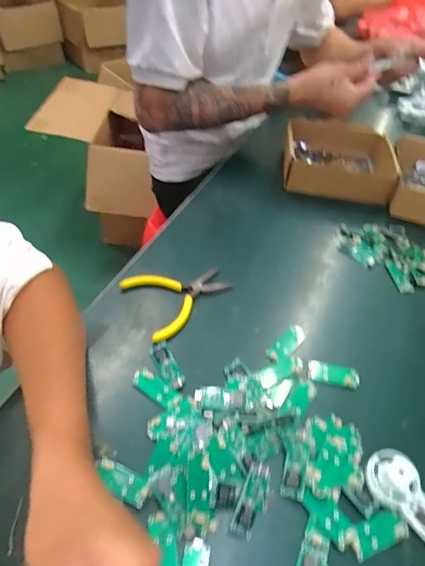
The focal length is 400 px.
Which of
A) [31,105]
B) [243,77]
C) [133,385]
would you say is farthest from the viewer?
[31,105]

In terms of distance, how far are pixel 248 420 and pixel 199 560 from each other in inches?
4.32

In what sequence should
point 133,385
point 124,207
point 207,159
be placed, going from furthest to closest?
point 124,207 > point 207,159 > point 133,385

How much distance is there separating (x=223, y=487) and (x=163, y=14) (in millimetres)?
587

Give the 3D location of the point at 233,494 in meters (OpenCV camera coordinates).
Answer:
(0.017, 0.170, 0.319)

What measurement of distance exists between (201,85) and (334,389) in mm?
492

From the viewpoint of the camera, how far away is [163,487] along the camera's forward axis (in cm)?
31.4

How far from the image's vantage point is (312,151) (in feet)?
2.249

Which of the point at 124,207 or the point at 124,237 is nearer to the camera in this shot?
the point at 124,207

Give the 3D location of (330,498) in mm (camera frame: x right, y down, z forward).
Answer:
(96, 175, 323)

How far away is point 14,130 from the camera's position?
1.828m

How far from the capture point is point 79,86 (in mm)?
1339

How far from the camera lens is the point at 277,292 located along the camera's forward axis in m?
0.492

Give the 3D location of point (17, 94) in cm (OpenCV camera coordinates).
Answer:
(-89.7, -86.7, 182.9)

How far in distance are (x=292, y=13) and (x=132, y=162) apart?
577mm

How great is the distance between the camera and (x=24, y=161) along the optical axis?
73.49 inches

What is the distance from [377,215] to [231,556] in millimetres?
482

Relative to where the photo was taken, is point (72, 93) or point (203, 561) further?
point (72, 93)

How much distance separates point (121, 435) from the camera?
357mm

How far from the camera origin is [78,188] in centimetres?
188.1

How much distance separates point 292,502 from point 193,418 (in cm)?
10.5

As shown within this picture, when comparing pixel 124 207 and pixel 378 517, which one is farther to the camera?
pixel 124 207

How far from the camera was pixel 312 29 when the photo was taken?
0.816 meters
